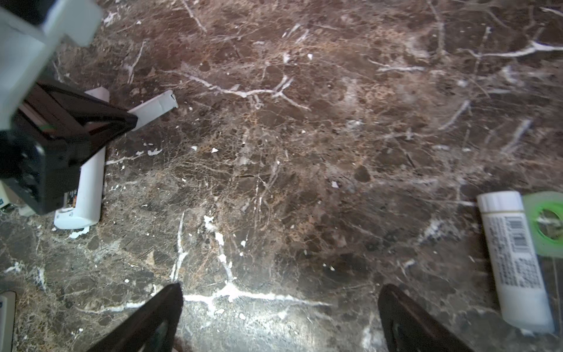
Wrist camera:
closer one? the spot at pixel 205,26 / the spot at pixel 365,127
The spot at pixel 365,127.
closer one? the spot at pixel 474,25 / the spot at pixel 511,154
The spot at pixel 511,154.
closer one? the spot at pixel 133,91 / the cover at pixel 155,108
The cover at pixel 155,108.
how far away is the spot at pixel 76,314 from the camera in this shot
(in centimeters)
About 23.2 cm.
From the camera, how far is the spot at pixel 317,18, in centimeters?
About 26.1 cm.
